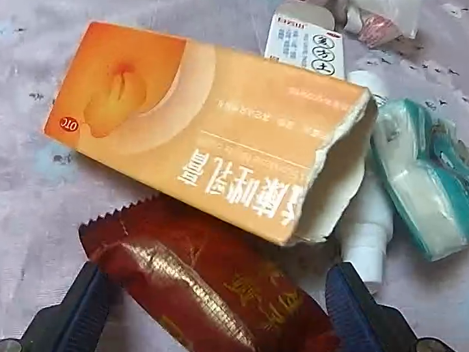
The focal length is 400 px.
### Planning a pinch grasp on the orange carton at column 263, row 144: how wide is it in inches? Digits only.
1.8

### distance from camera to the orange carton at column 263, row 144 in inches? Digits only.
3.9

### Quick one: depth of the red wrapper at column 194, row 273 in inches? Digits only.
3.9

